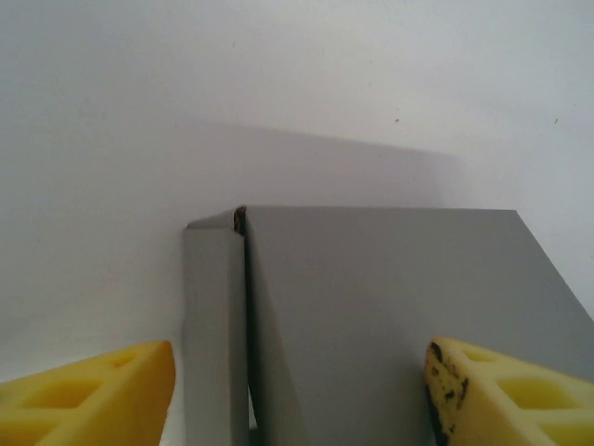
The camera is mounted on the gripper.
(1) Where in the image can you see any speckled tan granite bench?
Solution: No speckled tan granite bench in this image
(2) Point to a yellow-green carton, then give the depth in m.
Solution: Not in frame
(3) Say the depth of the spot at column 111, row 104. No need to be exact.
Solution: 0.12 m
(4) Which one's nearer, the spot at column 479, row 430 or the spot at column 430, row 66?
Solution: The spot at column 479, row 430
